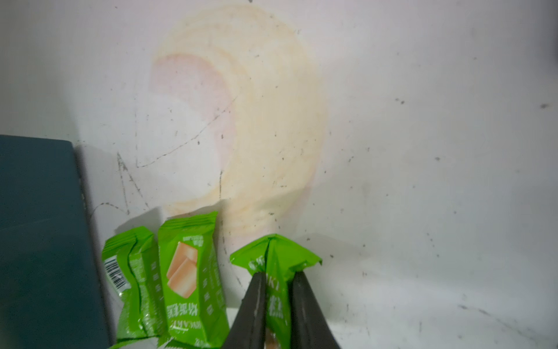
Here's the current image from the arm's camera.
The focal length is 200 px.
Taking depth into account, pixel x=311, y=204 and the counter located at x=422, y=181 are 5.8 cm apart.
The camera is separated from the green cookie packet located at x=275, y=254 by 8.8 cm.
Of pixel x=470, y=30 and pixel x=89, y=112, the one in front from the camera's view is pixel x=470, y=30.
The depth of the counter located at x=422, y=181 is 10.0 cm.
